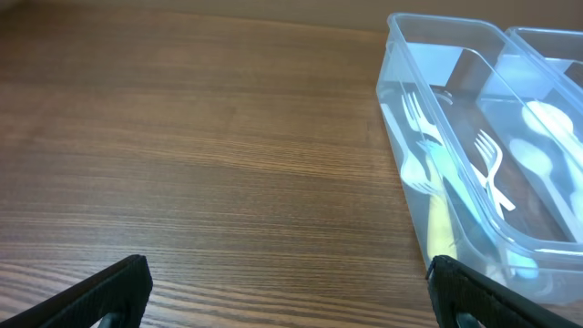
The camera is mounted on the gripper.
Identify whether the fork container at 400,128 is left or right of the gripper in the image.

Right, as far as I can tell.

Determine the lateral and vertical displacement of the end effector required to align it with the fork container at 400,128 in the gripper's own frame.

It's 11.3 cm to the right and 2.8 cm down.

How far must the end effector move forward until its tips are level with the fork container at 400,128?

The fork container at 400,128: 22.0 cm.

